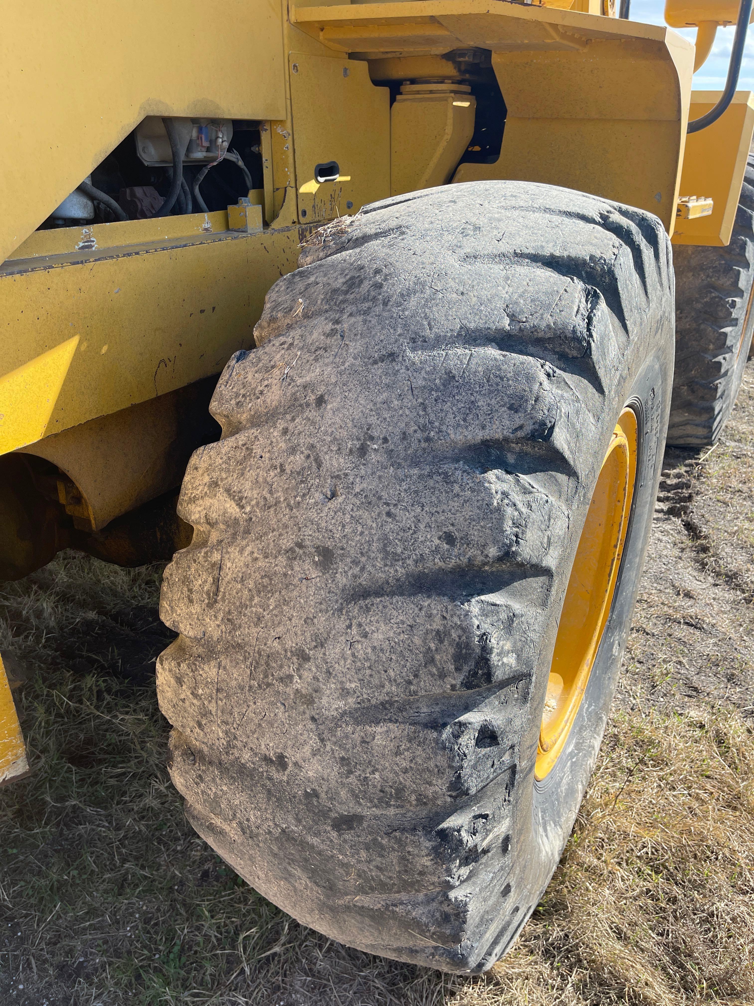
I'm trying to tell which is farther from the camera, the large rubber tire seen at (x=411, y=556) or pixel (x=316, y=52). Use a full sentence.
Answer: Of the large rubber tire seen at (x=411, y=556) and pixel (x=316, y=52), the one with the larger depth is pixel (x=316, y=52).
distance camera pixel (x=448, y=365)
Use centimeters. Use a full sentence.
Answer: The z-distance from the camera to pixel (x=448, y=365) is 230.1 centimeters.
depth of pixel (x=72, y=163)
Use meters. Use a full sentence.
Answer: The z-distance from the camera to pixel (x=72, y=163) is 2.429 meters.
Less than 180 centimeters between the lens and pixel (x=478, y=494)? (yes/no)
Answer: no
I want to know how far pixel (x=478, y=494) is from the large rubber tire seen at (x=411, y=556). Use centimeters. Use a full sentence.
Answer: Going straight from pixel (x=478, y=494) to the large rubber tire seen at (x=411, y=556) covers 16.4 centimeters.
